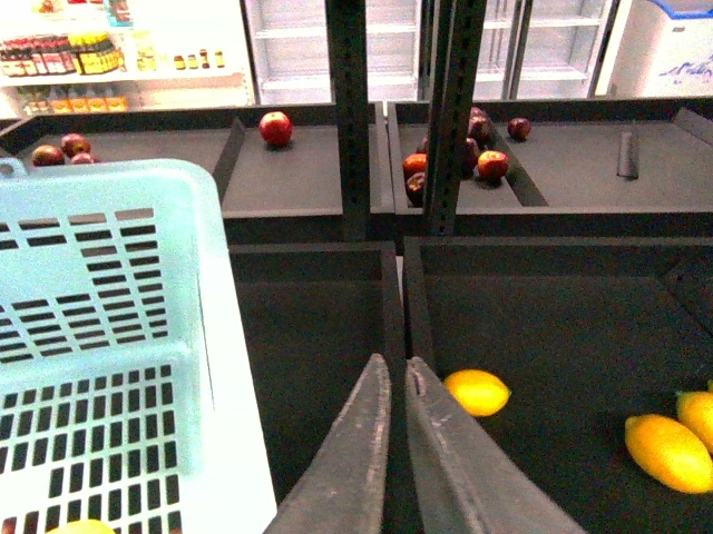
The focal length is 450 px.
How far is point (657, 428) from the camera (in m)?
0.50
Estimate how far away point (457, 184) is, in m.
0.75
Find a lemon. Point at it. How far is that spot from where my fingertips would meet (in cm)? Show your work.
Where the fingertips would meet: at (391, 372), depth ≈ 10.0 cm
Lemon: at (478, 392), depth ≈ 55.1 cm
Forward = object depth − fingertip depth = 55.1 − 10.0 = 45.1 cm
Right of the fingertips ≈ 14.3 cm
Down from the fingertips ≈ 12.7 cm
Total distance = √(forward² + right² + down²) = √(45.1² + 14.3² + 12.7²) = 49.0 cm
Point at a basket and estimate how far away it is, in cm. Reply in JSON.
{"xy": [113, 335], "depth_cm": 37.7}
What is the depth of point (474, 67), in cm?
63.1
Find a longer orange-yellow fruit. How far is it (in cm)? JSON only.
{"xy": [668, 451], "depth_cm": 47.9}
